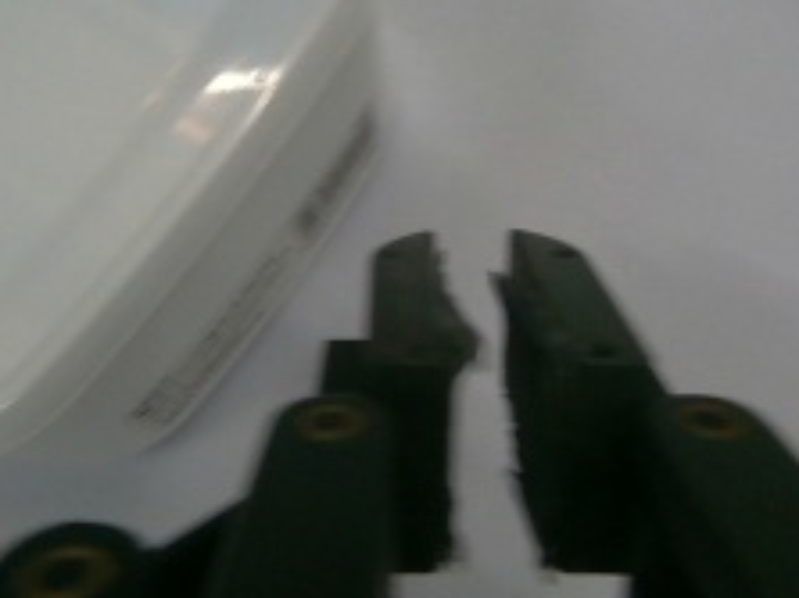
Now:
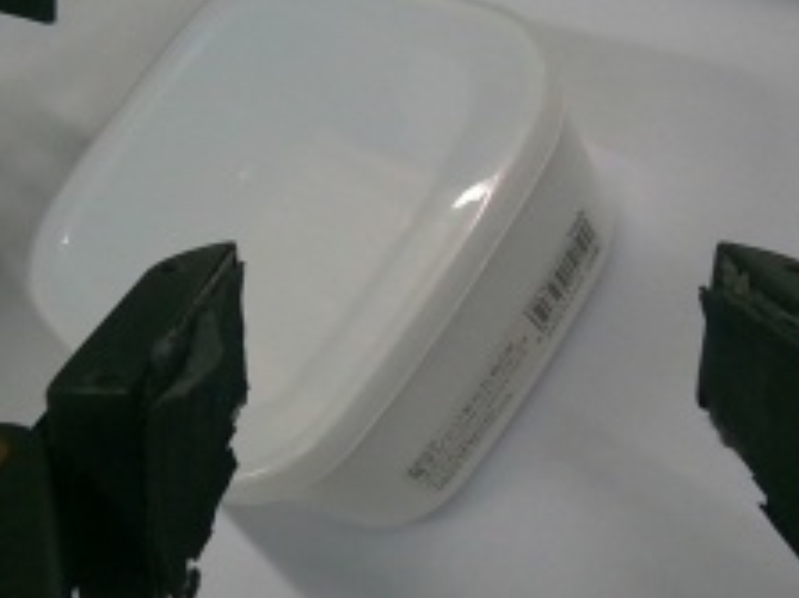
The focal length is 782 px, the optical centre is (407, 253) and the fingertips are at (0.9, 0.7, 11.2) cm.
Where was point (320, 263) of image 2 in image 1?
[24, 137]
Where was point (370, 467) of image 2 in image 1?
[89, 413]
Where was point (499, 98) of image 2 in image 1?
out of view
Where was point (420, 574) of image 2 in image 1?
[135, 518]
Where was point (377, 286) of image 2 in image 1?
[112, 185]
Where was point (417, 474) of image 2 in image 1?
[142, 413]
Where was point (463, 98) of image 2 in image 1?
out of view
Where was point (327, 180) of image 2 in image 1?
[36, 21]
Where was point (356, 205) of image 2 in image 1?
[81, 65]
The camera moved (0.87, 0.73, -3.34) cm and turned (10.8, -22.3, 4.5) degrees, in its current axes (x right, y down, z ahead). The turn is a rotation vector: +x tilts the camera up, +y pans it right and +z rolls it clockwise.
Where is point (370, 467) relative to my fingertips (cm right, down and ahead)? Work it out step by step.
Match in image 1: (89, 413)
Lens distortion: small
With the camera's turn undone = (89, 413) rotated by (-10.8, 22.3, -4.5) degrees = (420, 571)
Disparity in y = 571 - 467 = 104 px
Pixels from centre = 571 - 253 = 318 px
Depth = (focal length × move down - pixels from centre × move ahead) / disparity = (782 × 0.73 - 318 × (-3.34)) / 104 = (570.86 - (-1062.12)) / 104 = 1632.98 / 104 = 15.7 cm
Right of the camera = (x - centre x) × depth / focal length = (370 - 407) × 15.7 / 782 = -0.7 cm
Down from the camera = (y - centre y) × depth / focal length = (467 - 253) × 15.7 / 782 = 4.3 cm
Offset = (right, down, depth) - fingertips = (-0.7, 4.3, 15.7) - (0.9, 0.7, 11.2) = (-1.6, 3.6, 4.5) cm
If I closed now, would that point be between the fingertips? no
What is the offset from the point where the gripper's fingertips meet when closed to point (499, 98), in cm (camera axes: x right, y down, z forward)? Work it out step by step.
Match in image 1: out of view, so can't triangulate
Estimated depth ≈ 15.1 cm
Right of the camera = (x - centre x) × depth / focal length = (499 - 407) × 15.1 / 782 = 1.8 cm
Down from the camera = (y - centre y) × depth / focal length = (98 - 253) × 15.1 / 782 = -3.0 cm
Offset = (right, down, depth) - fingertips = (1.8, -3.0, 15.1) - (0.9, 0.7, 11.2) = (0.9, -3.7, 3.9) cm
If I closed now, would that point be between the fingertips? no
